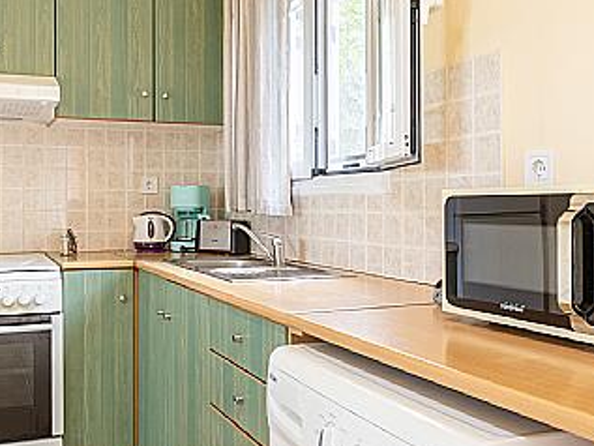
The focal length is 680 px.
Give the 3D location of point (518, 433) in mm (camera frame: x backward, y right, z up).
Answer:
(-942, 282, -276)

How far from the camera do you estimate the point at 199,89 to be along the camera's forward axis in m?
3.14

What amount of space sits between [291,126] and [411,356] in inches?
70.7

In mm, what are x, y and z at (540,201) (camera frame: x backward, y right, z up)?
(-1253, 410, 37)

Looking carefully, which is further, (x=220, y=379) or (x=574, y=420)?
(x=220, y=379)

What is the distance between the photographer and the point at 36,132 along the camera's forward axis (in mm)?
3068

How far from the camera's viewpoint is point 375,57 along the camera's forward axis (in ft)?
6.33

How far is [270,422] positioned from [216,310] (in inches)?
20.9

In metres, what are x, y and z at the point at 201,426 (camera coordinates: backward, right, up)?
(-2.05, -0.30, -0.62)

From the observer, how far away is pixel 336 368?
127 centimetres

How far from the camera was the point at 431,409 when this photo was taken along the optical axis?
1.04 meters

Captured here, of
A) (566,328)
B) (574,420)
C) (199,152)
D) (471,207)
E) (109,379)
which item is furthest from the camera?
(199,152)

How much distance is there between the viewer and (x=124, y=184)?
327cm

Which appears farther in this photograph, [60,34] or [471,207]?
[60,34]

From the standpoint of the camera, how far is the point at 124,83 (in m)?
2.96

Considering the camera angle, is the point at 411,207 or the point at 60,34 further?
the point at 60,34

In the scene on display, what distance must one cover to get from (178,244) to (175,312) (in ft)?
3.21

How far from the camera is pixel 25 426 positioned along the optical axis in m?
2.49

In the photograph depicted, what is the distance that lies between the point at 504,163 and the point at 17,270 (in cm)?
175

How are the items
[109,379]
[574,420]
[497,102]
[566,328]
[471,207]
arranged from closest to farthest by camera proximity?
[574,420] → [566,328] → [471,207] → [497,102] → [109,379]

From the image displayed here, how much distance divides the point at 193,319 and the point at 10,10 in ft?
5.30

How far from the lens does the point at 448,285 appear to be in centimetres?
147

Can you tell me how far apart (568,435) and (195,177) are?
8.79ft
